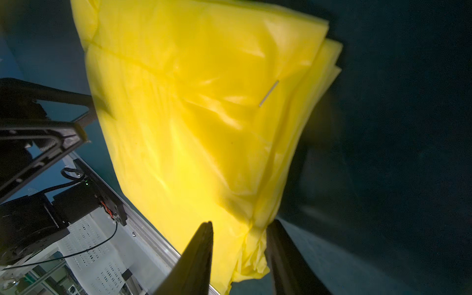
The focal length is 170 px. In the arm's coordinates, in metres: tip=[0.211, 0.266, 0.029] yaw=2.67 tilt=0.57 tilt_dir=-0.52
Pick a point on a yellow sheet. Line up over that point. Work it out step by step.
Yellow sheet: pixel (185, 63)
Spot straight below the gripper: (241, 229)
Gap right in the image ≈ -0.029 m
Gap up in the image ≈ 0.085 m
Image right, in the arm's axes = (cos(yaw), sin(yaw)) = (cos(2.67), sin(2.67)) = (-0.891, 0.454)
Image up, in the arm's axes = (-sin(yaw), cos(yaw)) = (-0.454, -0.891)
Move = gap right × image right + gap up × image up = -0.029 × (-0.891, 0.454) + 0.085 × (-0.454, -0.891) = (-0.013, -0.089) m
Goal = tip + move = (0.211, 0.266) + (-0.013, -0.089) = (0.198, 0.177) m
Distance to move = √((-0.013)² + (-0.089)²) = 0.090 m
Lined up before moving (within 0.02 m)? 0.090 ≥ 0.02, so no
